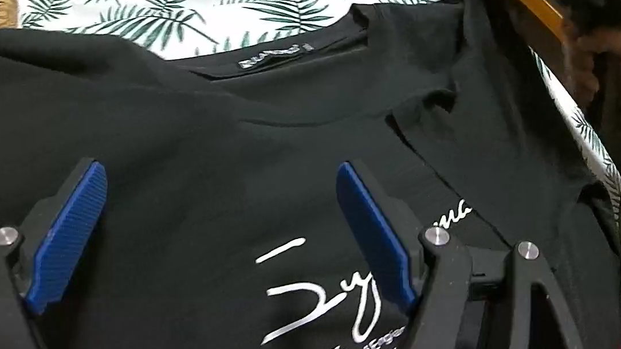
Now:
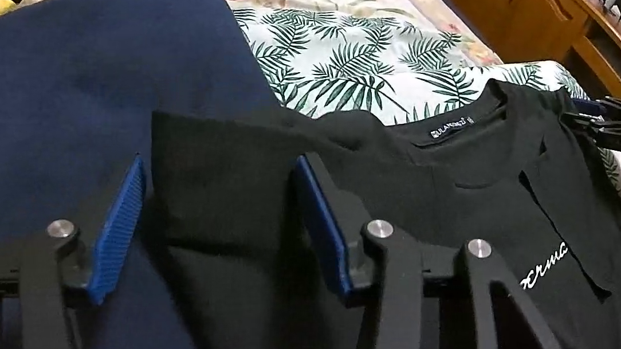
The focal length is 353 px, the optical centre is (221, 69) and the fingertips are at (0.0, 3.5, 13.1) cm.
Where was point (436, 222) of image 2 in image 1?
[194, 169]
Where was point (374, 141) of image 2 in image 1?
[120, 69]
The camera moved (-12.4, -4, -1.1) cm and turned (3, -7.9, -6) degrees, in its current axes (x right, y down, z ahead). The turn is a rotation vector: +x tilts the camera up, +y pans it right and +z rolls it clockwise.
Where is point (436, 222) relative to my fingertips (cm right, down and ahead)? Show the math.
In image 1: (194, 169)
Lens distortion: too large to triangulate
Depth ≈ 16.7 cm
Right of the camera ≈ 12.8 cm
Down from the camera ≈ 9.1 cm
Offset = (right, down, depth) − fingertips = (12.8, 9.1, 16.7) − (0.0, 3.5, 13.1) = (12.8, 5.6, 3.6) cm
Between the fingers? no
